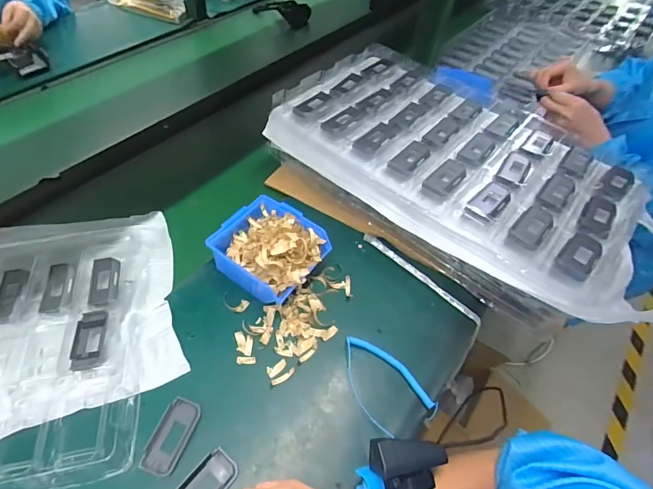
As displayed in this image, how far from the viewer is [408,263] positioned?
57.5cm

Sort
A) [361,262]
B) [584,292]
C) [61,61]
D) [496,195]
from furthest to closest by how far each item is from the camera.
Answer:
1. [61,61]
2. [361,262]
3. [496,195]
4. [584,292]

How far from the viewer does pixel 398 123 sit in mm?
607

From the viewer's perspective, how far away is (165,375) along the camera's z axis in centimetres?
44.5

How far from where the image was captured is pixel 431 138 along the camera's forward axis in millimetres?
591

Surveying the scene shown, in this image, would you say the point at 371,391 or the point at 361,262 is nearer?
the point at 371,391

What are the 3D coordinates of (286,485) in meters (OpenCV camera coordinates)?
(-0.040, 0.237, 0.370)

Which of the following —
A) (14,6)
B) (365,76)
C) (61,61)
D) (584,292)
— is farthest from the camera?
(61,61)

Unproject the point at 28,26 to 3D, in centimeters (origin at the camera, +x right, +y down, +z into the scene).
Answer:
(-73.1, -53.5, 88.0)

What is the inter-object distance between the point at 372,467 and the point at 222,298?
0.277 metres

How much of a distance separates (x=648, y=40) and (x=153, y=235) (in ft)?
5.088

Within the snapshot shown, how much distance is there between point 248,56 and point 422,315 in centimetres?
93.3

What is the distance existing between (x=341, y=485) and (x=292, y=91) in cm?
55.6

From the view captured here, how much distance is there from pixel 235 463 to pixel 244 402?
0.062 metres

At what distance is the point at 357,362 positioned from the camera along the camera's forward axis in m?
0.485

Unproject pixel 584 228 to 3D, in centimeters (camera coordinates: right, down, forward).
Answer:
(33.0, -2.1, 51.1)

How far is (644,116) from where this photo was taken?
0.785m

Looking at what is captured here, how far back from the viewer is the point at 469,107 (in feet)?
2.206

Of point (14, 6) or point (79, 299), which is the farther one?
point (14, 6)

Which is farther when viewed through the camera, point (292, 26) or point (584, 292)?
point (292, 26)

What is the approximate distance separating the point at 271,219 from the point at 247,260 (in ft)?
0.249

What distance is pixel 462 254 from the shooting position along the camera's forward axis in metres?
0.521

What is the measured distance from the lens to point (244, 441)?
0.415m
